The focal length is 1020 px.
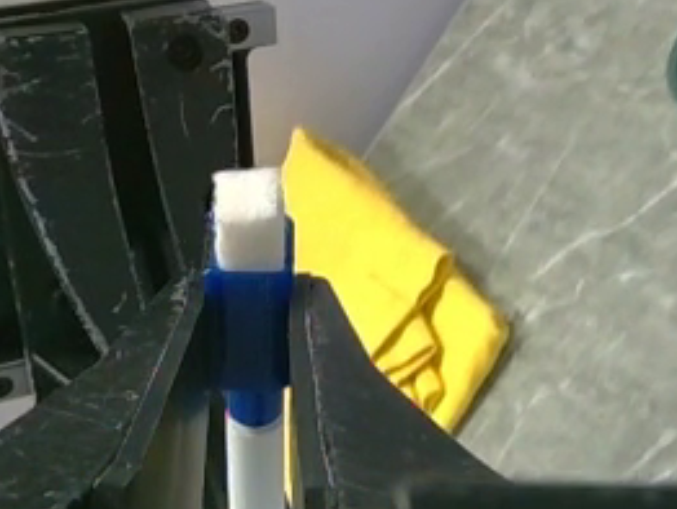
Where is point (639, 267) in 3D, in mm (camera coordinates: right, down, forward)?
(149, 6, 516)

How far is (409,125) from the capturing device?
0.735 metres

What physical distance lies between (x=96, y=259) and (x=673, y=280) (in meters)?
0.362

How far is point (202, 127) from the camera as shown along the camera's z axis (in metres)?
0.210

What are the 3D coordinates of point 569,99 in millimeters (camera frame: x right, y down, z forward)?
(137, -93, 608)

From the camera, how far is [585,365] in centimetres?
51.8

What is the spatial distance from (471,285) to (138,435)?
1.742ft

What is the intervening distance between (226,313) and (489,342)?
1.421 feet

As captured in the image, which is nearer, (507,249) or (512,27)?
(507,249)

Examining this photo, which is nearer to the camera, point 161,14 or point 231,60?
point 161,14

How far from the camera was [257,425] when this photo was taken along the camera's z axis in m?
0.155

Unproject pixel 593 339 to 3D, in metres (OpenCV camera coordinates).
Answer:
(0.127, 0.042, 0.522)

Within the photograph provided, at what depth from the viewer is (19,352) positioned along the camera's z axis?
246mm

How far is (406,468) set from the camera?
8.3cm

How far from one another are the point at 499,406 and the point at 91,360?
35.8cm

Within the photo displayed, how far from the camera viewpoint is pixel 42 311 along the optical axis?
224 millimetres

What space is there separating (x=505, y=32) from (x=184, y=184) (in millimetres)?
517

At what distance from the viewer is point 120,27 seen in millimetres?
209

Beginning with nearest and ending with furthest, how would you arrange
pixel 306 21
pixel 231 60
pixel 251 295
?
pixel 251 295 < pixel 231 60 < pixel 306 21

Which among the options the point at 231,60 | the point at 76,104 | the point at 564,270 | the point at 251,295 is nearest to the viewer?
the point at 251,295

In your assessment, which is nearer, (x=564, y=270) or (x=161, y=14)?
(x=161, y=14)

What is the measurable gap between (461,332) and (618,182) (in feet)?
0.386

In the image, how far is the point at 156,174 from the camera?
209 millimetres
